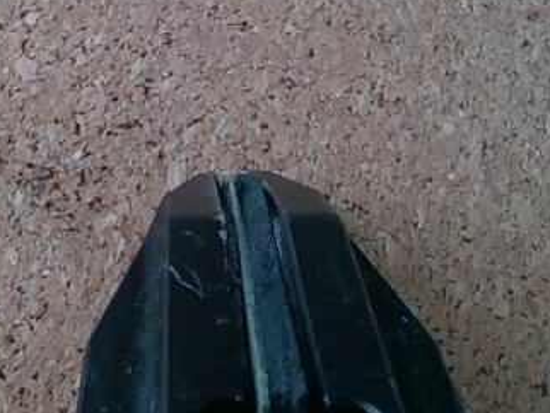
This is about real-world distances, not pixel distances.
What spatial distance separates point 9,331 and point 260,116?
53 millimetres

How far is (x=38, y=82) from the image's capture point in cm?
11.1

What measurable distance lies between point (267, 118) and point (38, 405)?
5.8cm

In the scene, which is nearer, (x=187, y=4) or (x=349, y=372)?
(x=349, y=372)

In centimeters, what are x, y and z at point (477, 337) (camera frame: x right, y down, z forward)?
(3.0, 1.9, 10.9)

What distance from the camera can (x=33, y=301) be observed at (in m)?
0.10

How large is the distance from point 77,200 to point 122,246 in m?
0.01

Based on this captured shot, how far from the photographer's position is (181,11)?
121mm

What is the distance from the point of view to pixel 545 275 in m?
0.11

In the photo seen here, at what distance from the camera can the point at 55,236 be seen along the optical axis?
10.2 cm

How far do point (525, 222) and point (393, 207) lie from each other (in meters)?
0.02

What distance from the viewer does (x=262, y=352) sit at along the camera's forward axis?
2.56 inches

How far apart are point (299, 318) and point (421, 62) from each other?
72 mm

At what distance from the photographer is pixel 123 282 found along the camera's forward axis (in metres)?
0.08

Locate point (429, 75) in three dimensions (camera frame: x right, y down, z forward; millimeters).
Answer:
(27, -24, 124)

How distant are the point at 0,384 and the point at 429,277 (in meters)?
0.07

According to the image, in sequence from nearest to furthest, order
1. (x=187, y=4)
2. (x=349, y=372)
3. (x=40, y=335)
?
1. (x=349, y=372)
2. (x=40, y=335)
3. (x=187, y=4)

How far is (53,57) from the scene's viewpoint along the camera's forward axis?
114mm

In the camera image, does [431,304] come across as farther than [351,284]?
Yes

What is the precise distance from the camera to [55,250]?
0.334 feet

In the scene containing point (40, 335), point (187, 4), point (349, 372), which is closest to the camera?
point (349, 372)

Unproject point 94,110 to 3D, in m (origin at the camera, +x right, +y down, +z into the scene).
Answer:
(-0.031, -0.016, 0.111)
